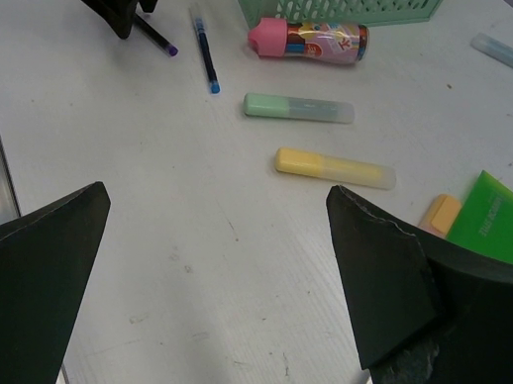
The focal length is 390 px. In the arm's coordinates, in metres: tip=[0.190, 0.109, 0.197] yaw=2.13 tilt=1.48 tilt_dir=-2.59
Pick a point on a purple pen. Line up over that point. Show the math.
Purple pen: at (155, 39)
Where the gripper would land: (192, 305)
Offset right in the image ≈ -0.063 m
Offset up in the image ≈ 0.285 m
Image right, in the arm's axes = (cos(yaw), sin(yaw)) = (cos(2.13), sin(2.13)) = (-0.531, 0.848)
Image up, in the arm's axes = (-sin(yaw), cos(yaw)) = (-0.848, -0.531)
Move = offset right × image right + offset up × image up = -0.063 × (-0.531, 0.848) + 0.285 × (-0.848, -0.531) = (-0.208, -0.205) m
Target = tip + move = (0.190, 0.109) + (-0.208, -0.205) = (-0.018, -0.096) m
Length of the move = √((-0.208)² + (-0.205)²) = 0.292 m
Lined up before moving (within 0.02 m)? 0.292 ≥ 0.02, so no
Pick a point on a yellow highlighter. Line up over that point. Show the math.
Yellow highlighter: at (332, 168)
Where the gripper would land: (192, 305)
Offset right in the image ≈ 0.122 m
Offset up in the image ≈ 0.123 m
Image right, in the arm's axes = (cos(yaw), sin(yaw)) = (cos(2.13), sin(2.13)) = (-0.531, 0.848)
Image up, in the arm's axes = (-sin(yaw), cos(yaw)) = (-0.848, -0.531)
Move = offset right × image right + offset up × image up = 0.122 × (-0.531, 0.848) + 0.123 × (-0.848, -0.531) = (-0.169, 0.038) m
Target = tip + move = (0.190, 0.109) + (-0.169, 0.038) = (0.021, 0.147) m
Length of the move = √((-0.169)² + 0.038²) = 0.173 m
Lined up before moving (within 0.02 m)? 0.173 ≥ 0.02, so no
